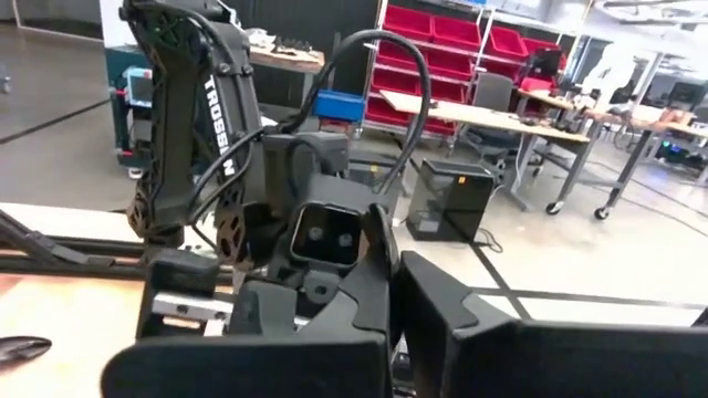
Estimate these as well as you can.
[request] Distance from camera to pixel <503, 181>: does it exceed 300 inches? Yes or no?
[reply] no
[request] How far is pixel <166, 240> from me, looking through this camera?
[reply] roughly 20.6 inches
[request] I need to know if pixel <113, 297> is closer than 40 inches to the camera. Yes or no?
[reply] yes
[request] Need the camera-distance difference: pixel <11, 270> minus pixel <305, 296>.
[reply] roughly 11.6 inches
